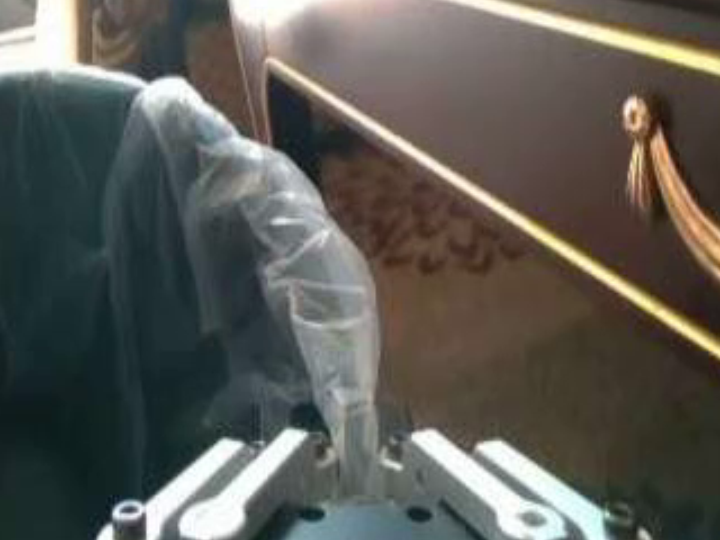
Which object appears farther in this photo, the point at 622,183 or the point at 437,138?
the point at 437,138

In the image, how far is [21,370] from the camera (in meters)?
0.226

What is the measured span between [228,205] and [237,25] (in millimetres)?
642

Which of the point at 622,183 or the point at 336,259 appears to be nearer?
the point at 336,259

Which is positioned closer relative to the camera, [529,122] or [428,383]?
[529,122]

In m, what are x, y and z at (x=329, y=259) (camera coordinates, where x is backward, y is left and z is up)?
(-0.205, 0.009, 0.002)

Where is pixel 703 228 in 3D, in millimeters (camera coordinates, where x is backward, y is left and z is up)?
(-310, -140, 13)

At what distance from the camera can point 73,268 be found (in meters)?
0.222

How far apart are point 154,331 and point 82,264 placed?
0.028 m

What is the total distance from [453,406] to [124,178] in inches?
26.02

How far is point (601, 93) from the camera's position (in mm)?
349

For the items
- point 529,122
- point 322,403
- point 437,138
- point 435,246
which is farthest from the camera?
point 435,246

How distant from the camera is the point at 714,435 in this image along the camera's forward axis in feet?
2.537

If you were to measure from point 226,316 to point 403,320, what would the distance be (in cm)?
77.1

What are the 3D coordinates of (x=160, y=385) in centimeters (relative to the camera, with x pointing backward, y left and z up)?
(-22.4, 6.1, -2.6)

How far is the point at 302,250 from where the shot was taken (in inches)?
8.13

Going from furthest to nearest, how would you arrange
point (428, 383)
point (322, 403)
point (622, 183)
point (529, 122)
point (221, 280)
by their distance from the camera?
1. point (428, 383)
2. point (529, 122)
3. point (622, 183)
4. point (221, 280)
5. point (322, 403)

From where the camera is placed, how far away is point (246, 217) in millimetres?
212

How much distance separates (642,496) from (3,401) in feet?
2.088

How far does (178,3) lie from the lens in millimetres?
1143

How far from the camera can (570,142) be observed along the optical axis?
1.235ft

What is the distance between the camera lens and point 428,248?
1117mm

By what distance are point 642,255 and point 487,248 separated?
749 millimetres
